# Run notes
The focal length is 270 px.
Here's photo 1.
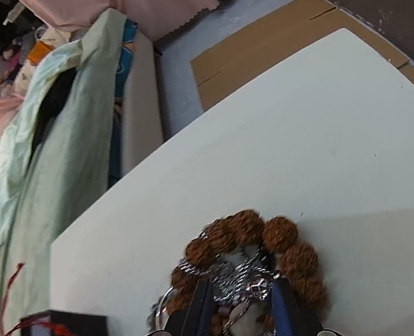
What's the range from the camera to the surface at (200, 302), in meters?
0.094
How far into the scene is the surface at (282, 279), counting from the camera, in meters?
0.103
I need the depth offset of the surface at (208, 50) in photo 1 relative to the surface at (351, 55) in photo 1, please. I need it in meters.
1.028
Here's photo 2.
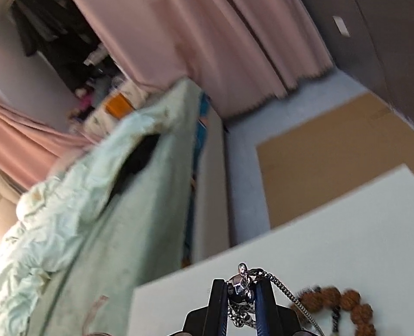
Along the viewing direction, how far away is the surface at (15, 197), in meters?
2.040
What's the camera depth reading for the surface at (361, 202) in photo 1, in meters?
0.119
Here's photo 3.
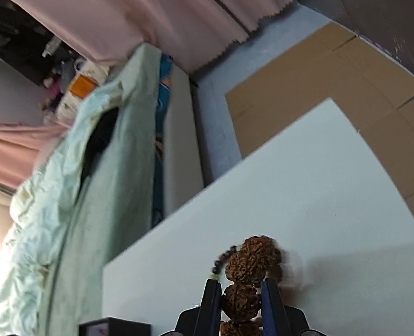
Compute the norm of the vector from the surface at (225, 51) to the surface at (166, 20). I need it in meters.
0.480
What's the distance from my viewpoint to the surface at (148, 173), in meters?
0.716
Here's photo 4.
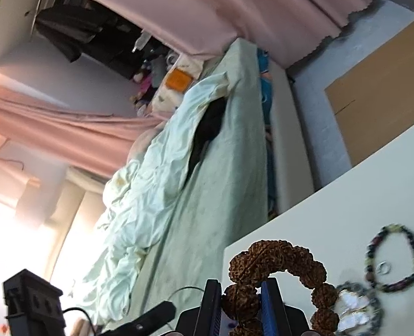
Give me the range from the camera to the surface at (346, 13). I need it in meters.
1.207
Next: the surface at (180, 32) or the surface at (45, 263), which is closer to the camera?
surface at (180, 32)
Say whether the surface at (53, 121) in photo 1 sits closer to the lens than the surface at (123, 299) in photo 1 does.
no
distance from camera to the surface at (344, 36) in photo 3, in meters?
0.937
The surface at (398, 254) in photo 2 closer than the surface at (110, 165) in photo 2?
yes
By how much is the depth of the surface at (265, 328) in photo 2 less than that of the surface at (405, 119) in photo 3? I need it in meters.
0.515
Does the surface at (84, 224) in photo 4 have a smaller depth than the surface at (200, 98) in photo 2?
no
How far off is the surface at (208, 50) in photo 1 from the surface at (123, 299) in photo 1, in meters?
1.199
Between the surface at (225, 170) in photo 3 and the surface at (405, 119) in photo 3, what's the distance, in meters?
0.671
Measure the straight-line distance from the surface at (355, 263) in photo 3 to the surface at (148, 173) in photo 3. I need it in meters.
0.622
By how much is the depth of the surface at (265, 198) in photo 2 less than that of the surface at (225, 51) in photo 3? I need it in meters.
0.598
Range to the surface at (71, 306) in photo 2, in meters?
0.509
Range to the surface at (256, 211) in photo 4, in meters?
0.583
